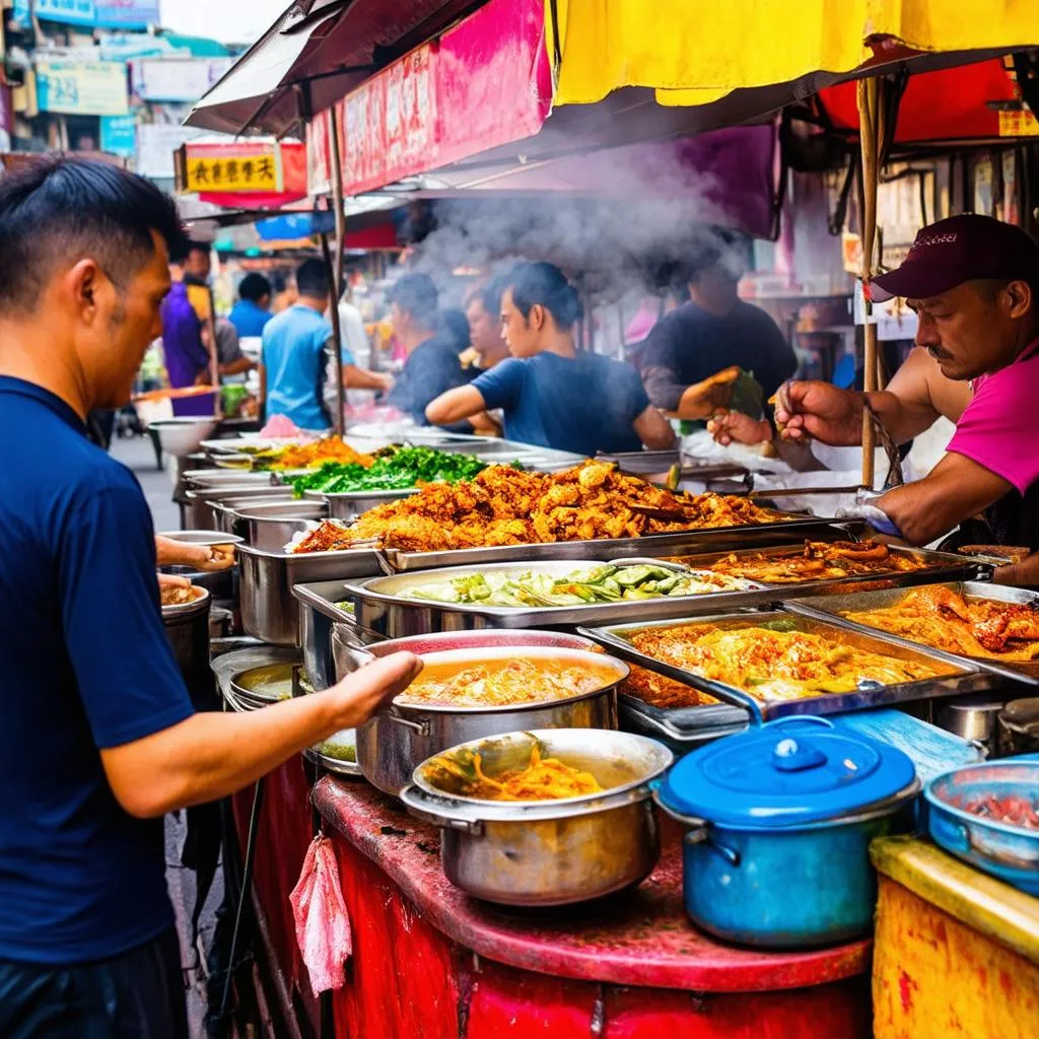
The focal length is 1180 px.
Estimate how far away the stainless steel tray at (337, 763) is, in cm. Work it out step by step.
Endpoints: (304, 756), (360, 770)
Physical size: about 14.1 cm
Size in pixels = sqrt((360 - 304)^2 + (770 - 756)^2) = 58 px
Depth = focal length * physical size / size in pixels = 1180 * 14.1 / 58 = 286.9 cm
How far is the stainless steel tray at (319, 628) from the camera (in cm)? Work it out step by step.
Endpoints: (318, 582), (332, 685)
Physical size: about 30.2 cm
Size in pixels = sqrt((332 - 318)^2 + (685 - 582)^2) = 104 px
Depth = focal length * physical size / size in pixels = 1180 * 30.2 / 104 = 342.7 cm
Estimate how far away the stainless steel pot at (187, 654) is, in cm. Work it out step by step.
Endpoints: (191, 585), (200, 709)
Physical size: about 41.6 cm
Size in pixels = sqrt((200 - 191)^2 + (709 - 585)^2) = 124 px
Depth = focal length * physical size / size in pixels = 1180 * 41.6 / 124 = 395.9 cm
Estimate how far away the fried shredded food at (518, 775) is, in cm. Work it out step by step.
Endpoints: (430, 786), (592, 772)
Physical size: about 29.3 cm
Size in pixels = sqrt((592 - 430)^2 + (786 - 772)^2) = 163 px
Depth = focal length * physical size / size in pixels = 1180 * 29.3 / 163 = 212.1 cm
